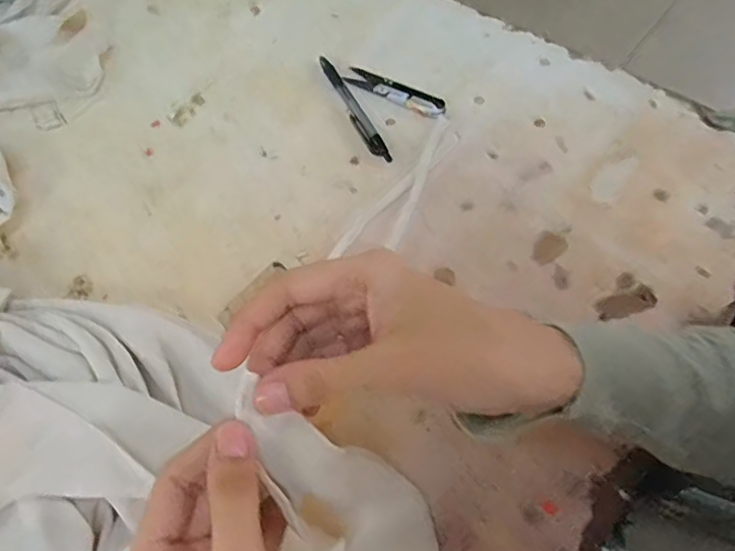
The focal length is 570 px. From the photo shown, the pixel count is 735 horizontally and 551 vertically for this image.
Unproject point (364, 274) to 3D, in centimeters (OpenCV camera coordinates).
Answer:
(-0.2, -0.1, 23.4)

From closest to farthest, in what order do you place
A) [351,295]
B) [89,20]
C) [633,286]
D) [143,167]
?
[351,295]
[633,286]
[143,167]
[89,20]

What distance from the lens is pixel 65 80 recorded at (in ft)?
1.713

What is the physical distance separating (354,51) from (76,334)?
1.170 feet

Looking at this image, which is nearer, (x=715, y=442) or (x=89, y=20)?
(x=715, y=442)

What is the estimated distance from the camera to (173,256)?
44.3 cm

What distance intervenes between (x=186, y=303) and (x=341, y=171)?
6.64 inches

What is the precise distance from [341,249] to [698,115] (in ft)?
1.048

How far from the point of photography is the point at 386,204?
0.462 m

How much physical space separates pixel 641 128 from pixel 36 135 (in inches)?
21.15

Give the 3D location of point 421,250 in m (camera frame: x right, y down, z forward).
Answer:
(0.040, -0.020, 0.441)

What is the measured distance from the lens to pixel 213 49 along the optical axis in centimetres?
55.3

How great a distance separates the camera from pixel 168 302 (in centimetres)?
42.3

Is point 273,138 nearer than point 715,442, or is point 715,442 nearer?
point 715,442

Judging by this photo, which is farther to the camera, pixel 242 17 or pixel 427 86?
pixel 242 17

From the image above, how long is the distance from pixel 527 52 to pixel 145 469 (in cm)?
47.2

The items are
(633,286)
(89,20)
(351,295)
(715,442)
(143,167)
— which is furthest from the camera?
(89,20)

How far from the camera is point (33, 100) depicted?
51.6 centimetres

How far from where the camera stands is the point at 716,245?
0.435 metres

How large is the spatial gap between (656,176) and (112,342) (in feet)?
1.404

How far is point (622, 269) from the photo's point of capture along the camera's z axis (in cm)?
42.9

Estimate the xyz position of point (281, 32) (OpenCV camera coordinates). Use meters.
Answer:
(-0.088, -0.249, 0.559)

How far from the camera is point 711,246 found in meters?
0.436
